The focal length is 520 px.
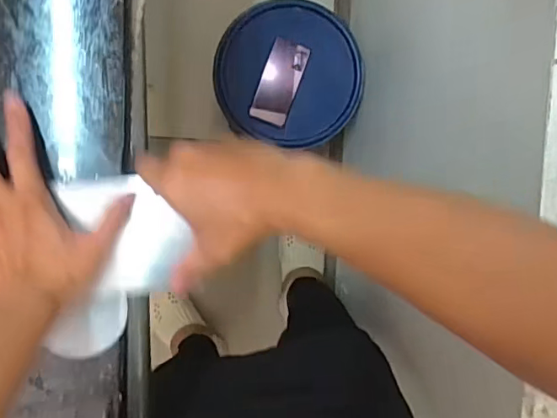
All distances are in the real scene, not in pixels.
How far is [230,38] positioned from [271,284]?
23.12 inches

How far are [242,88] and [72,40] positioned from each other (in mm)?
616

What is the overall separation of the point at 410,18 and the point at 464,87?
24.3 cm

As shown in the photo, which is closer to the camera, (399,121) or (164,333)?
(399,121)

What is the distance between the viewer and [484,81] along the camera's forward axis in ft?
1.978

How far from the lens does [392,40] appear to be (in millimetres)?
916

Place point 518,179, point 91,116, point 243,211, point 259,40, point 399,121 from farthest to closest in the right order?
point 259,40 → point 399,121 → point 518,179 → point 91,116 → point 243,211

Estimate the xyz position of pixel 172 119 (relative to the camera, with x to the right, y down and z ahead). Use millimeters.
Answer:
(-273, -231, 1324)

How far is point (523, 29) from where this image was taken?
1.782 ft

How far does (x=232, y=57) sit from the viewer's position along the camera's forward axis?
101.1 centimetres

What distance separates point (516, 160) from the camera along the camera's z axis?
539 mm

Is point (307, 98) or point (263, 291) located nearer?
point (307, 98)

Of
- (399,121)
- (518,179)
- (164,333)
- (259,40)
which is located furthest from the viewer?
(164,333)

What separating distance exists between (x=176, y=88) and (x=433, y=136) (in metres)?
0.783

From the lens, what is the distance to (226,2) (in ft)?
4.240

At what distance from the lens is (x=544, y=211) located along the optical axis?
506 mm

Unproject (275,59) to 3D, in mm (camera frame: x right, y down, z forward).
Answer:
(-7, -292, 1018)

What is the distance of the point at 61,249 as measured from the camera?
1.253ft

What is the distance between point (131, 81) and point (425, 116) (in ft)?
1.498

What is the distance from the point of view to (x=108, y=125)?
1.375ft

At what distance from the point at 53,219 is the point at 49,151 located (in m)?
0.060

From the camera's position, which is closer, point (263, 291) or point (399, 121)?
point (399, 121)

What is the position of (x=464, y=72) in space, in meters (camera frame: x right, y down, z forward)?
(0.224, -0.164, 0.644)
